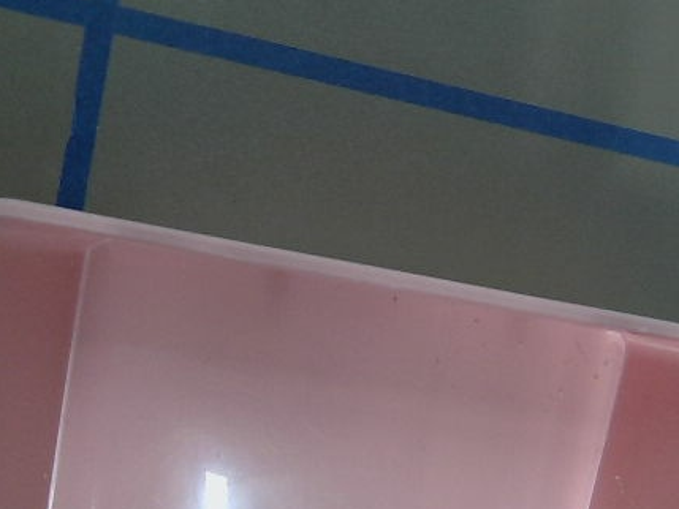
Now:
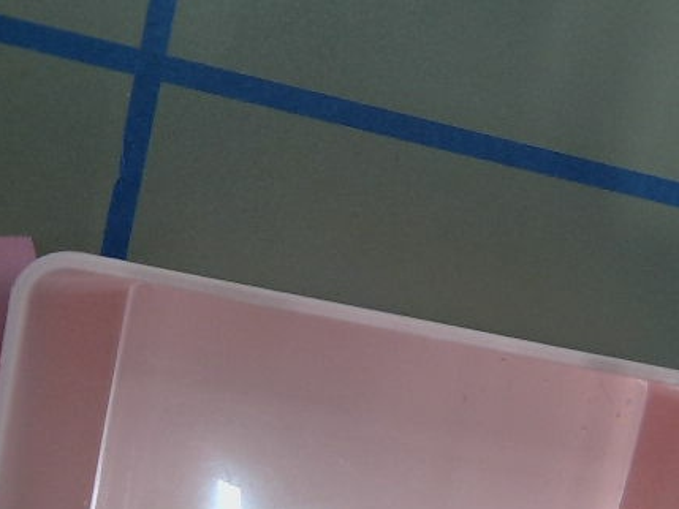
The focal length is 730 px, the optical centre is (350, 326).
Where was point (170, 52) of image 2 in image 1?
[122, 3]
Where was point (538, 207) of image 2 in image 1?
[511, 162]
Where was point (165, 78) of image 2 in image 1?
[117, 30]
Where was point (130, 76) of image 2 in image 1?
[81, 28]
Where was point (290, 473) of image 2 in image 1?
[259, 441]
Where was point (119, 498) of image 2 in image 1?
[81, 471]
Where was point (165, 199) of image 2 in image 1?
[121, 158]
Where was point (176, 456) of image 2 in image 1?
[139, 426]
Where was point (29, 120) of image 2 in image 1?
out of view
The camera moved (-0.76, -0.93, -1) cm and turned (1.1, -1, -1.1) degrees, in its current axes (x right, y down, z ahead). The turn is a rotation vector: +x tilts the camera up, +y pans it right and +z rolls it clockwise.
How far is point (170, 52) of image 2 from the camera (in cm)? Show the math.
Match in image 1: (122, 3)
Lens distortion: small
With the camera's turn undone = (122, 3) rotated by (-1.1, 1, 1.1) degrees = (144, 17)
Disparity in y = 17 - 52 = -35 px
Pixels from centre = 17 - 326 = -309 px
Depth = (focal length * move down - pixels from centre * move ahead) / disparity = (730 * (-0.93) - (-309) * (-1)) / (-35) = (-678.9 - 309) / (-35) = -987.9 / (-35) = 28.2 cm
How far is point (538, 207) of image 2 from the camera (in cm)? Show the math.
Match in image 1: (511, 162)
Lens distortion: small
With the camera's turn undone = (511, 162) rotated by (-1.1, 1, 1.1) degrees = (527, 179)
Disparity in y = 179 - 207 = -28 px
Pixels from centre = 179 - 326 = -147 px
Depth = (focal length * move down - pixels from centre * move ahead) / disparity = (730 * (-0.93) - (-147) * (-1)) / (-28) = (-678.9 - 147) / (-28) = -825.9 / (-28) = 29.5 cm
